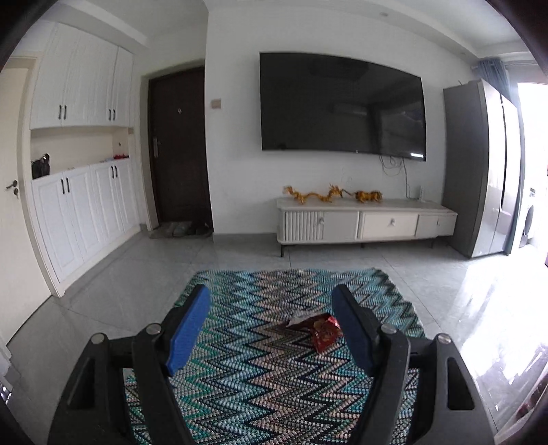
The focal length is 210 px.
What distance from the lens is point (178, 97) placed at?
1990 mm

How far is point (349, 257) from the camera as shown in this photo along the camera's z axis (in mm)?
1606

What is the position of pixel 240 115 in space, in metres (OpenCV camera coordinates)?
(-0.251, -0.953, 1.549)

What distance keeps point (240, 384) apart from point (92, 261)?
201.6 centimetres

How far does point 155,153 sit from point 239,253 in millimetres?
1728

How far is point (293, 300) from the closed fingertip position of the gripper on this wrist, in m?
0.384

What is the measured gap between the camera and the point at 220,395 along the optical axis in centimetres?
25.5

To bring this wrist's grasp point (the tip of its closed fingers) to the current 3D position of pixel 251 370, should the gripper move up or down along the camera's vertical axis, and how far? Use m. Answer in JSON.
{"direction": "down", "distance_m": 0.209}

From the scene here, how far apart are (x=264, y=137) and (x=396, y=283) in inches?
57.54

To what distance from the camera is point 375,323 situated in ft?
0.253

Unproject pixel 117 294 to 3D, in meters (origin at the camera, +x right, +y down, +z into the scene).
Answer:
(-1.099, 0.457, 1.165)

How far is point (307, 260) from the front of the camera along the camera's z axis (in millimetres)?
1595

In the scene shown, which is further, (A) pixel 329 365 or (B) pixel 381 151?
(B) pixel 381 151

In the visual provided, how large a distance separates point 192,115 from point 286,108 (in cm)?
126.3

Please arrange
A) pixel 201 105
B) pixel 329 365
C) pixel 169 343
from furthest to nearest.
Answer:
pixel 201 105 → pixel 329 365 → pixel 169 343

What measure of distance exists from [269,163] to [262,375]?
1.588 meters

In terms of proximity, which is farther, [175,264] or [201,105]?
[201,105]

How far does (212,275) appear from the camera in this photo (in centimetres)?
59.1

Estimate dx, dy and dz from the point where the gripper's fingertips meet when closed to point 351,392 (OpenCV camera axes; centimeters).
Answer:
(12.9, 22.7, 11.5)

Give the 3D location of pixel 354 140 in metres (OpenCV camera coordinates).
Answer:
(0.697, -0.752, 1.557)

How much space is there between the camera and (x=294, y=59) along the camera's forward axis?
1295 millimetres

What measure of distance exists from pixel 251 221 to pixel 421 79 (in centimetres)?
231.9

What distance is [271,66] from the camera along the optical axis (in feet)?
4.326

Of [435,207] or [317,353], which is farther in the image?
[435,207]

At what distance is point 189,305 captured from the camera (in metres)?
0.091

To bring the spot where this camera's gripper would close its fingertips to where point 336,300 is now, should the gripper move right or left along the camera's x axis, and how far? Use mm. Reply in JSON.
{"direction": "right", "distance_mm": 35}

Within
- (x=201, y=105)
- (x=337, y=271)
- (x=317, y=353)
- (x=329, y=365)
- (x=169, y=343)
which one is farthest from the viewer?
(x=201, y=105)
